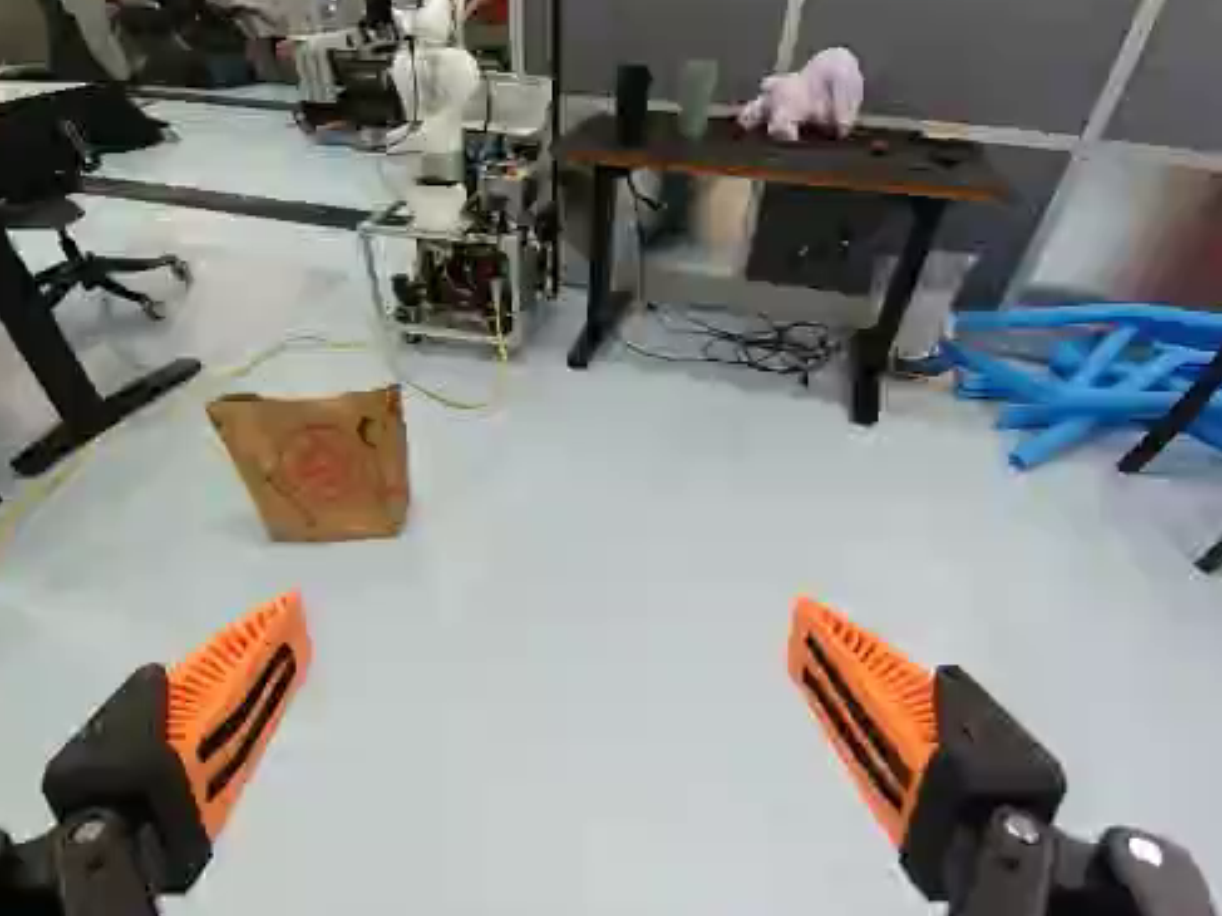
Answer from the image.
Q: To slide the brown paper bag seen at column 322, row 463 toward the centre of the photo, which side of it should you push on, right or left?
A: left
Q: If the pink plush toy seen at column 819, row 96 were pushed to the left in the image, would it end up nearer the photo's centre?
A: yes
Q: If this photo were mirrored left to right, would the brown paper bag seen at column 322, row 463 end up on the right half?
A: yes
Q: To put the pink plush toy seen at column 819, row 96 at the image centre by sliding the object itself, should it move right or left?
A: left
